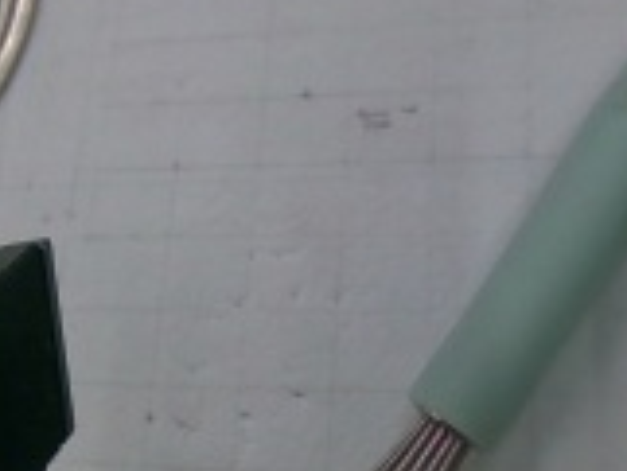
What's the depth to the point at x=161, y=332?
[1] 22 cm
[2] 57 cm
[3] 92 cm
[4] 36 cm
1
What is the distance between the point at x=414, y=465 and the mint-green-handled steel balloon whisk near x=582, y=227, measured point to point?
[1] 4 cm
[2] 6 cm
[3] 11 cm
2
So how far away from us is the point at x=434, y=247 in this picture?
[1] 78 cm
[2] 11 cm
[3] 21 cm
[4] 40 cm
3
How far apart, point to point, are the point at x=434, y=247 and the point at x=192, y=219?
[1] 3 cm
[2] 7 cm
[3] 30 cm
[4] 14 cm
2
